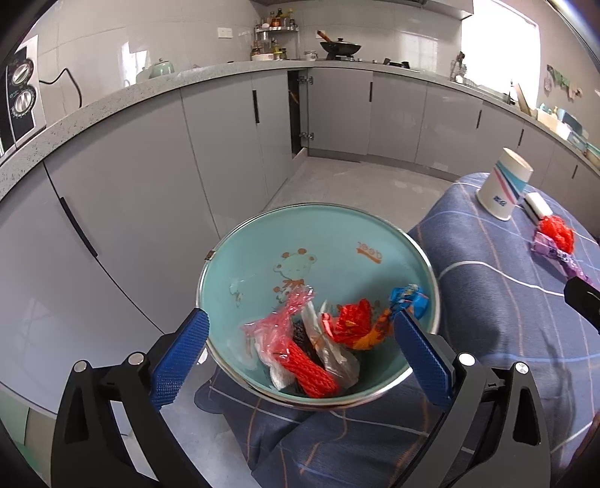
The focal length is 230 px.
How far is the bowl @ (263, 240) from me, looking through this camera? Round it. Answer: 28 centimeters
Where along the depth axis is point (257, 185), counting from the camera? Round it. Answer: 101 centimeters
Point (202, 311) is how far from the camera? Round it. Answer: 11 centimeters
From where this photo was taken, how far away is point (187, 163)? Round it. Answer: 56 centimeters
